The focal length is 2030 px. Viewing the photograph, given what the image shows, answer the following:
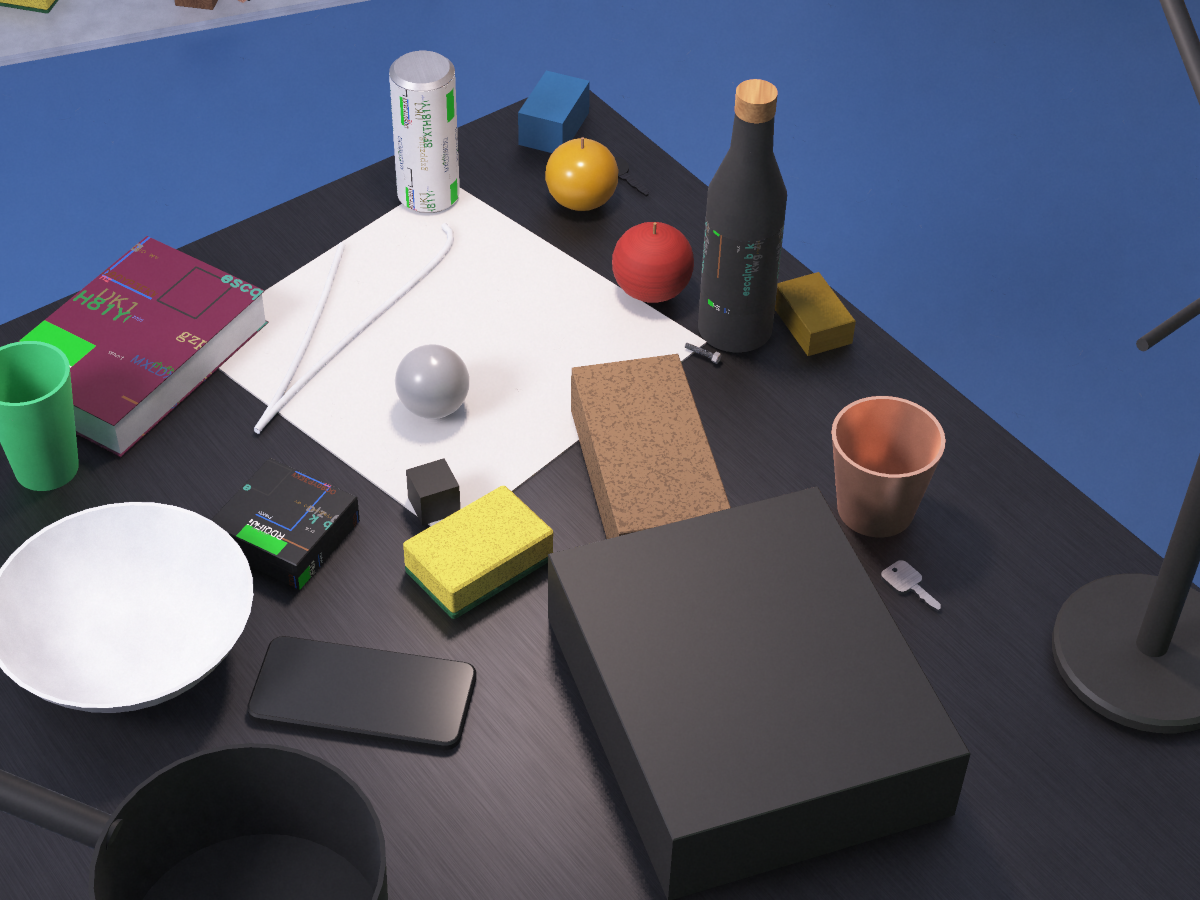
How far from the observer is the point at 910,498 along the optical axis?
4.736ft

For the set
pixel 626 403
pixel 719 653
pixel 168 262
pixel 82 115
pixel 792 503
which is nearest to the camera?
pixel 719 653

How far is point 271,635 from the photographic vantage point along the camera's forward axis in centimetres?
140.5

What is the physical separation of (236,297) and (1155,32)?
6.247ft

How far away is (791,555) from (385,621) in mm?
287

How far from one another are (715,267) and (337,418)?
0.312 metres

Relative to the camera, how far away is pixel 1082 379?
8.281ft

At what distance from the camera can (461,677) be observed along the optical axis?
1.373 m

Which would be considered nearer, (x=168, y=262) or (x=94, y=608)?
(x=94, y=608)

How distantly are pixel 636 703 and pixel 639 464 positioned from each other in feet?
0.749

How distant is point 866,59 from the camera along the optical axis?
9.785 feet

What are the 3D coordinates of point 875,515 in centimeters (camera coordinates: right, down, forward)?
(19.8, 4.7, 145.6)

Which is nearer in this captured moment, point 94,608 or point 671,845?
point 671,845

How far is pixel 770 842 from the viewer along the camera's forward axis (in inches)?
49.50

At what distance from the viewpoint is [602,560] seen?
1.366 m

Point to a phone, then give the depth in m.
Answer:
(363, 692), 1.363 m

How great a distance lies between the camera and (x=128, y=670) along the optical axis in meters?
1.377

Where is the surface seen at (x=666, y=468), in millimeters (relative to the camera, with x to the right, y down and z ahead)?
(48, 13, 1454)

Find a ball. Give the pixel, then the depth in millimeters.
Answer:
(432, 381), 1510 millimeters
